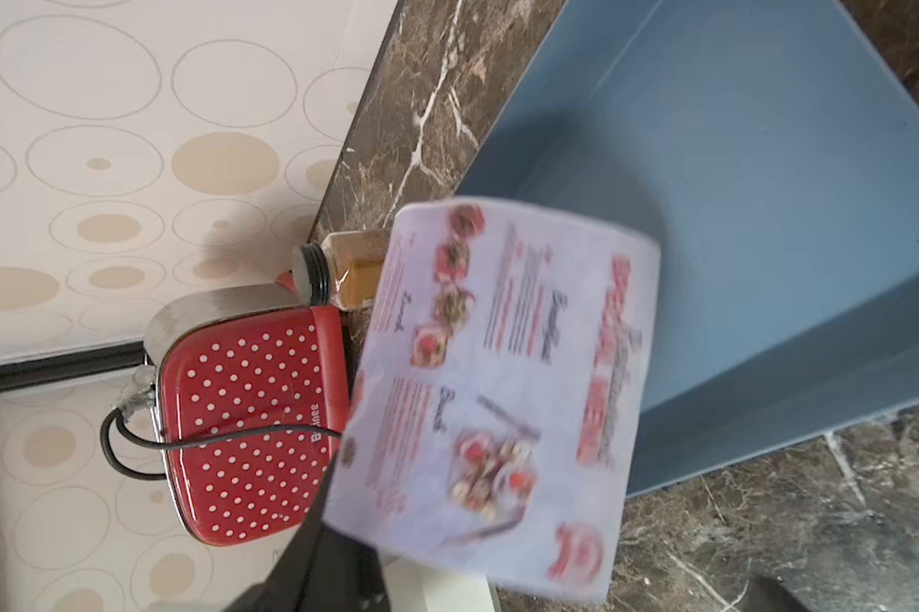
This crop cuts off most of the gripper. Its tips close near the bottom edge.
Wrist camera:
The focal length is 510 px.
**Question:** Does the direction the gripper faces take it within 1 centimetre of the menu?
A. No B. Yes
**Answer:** A

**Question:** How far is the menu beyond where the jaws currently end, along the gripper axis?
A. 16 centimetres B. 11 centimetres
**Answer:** B

